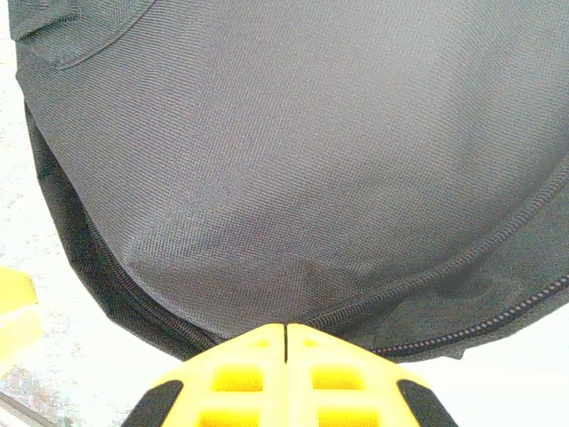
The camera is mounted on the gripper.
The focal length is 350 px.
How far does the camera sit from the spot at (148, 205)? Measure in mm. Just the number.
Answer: 136
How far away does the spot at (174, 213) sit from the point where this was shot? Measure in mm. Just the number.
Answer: 132
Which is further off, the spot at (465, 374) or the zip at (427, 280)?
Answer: spot at (465, 374)
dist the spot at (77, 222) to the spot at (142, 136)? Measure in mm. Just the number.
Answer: 65
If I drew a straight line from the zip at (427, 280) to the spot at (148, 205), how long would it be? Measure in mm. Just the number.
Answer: 109
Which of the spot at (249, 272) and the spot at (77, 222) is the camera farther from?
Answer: spot at (77, 222)
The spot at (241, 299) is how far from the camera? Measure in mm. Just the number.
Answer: 134
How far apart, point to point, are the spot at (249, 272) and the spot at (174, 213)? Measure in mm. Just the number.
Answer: 36
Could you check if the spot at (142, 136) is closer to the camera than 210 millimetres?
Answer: Yes
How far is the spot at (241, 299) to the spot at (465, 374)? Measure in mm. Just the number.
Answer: 143
